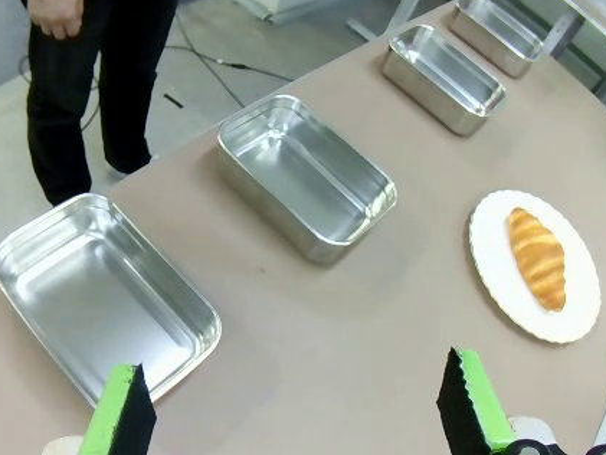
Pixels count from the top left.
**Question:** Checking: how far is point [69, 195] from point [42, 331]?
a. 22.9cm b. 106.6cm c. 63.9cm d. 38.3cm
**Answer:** b

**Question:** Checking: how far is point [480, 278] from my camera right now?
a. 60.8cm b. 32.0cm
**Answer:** a

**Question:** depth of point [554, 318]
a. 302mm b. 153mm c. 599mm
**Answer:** c

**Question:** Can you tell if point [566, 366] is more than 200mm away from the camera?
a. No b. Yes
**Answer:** b

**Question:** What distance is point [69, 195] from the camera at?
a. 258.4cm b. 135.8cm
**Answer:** b

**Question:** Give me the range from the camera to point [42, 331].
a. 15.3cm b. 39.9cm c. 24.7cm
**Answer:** b

